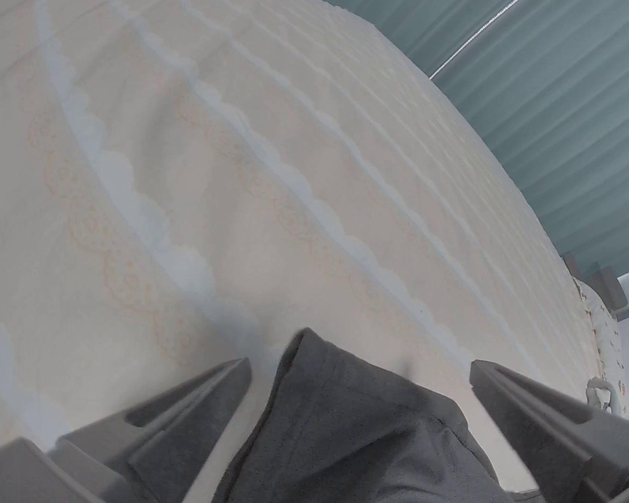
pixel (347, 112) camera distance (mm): 214
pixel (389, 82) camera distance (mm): 363
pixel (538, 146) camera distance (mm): 832
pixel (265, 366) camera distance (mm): 90
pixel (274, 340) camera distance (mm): 96
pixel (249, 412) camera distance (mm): 79
